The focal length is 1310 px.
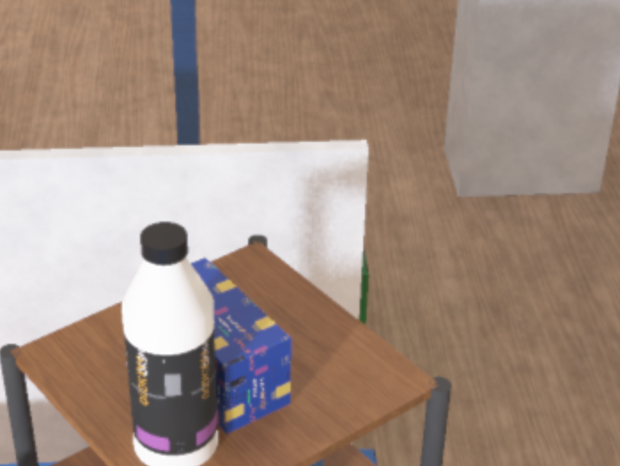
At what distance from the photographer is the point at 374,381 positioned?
0.98 m

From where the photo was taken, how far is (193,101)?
2.15 metres

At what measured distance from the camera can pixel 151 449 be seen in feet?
2.94

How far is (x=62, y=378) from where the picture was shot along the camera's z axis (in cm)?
98.0

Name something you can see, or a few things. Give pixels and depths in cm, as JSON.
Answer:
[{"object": "bottle", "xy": [170, 355], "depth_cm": 84.2}]

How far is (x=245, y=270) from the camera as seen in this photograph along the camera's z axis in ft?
3.58
